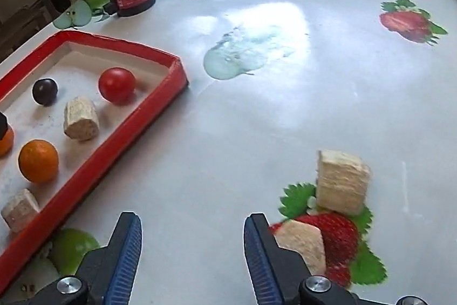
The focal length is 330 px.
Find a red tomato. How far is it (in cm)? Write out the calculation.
Position in the image: (116, 85)
Edges: (98, 81), (134, 90)
Size in the image = sqrt((134 - 98)^2 + (90 - 81)^2) = 37 px
Actual size ≈ 3.3 cm
Distance = focal length * actual size / size in the image = 330 * 3.3 / 37 = 29.4 cm
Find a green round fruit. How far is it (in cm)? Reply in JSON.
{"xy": [72, 243], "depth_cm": 21.4}
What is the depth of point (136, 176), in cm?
23.9
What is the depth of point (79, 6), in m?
0.436
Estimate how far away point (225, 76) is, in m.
0.284
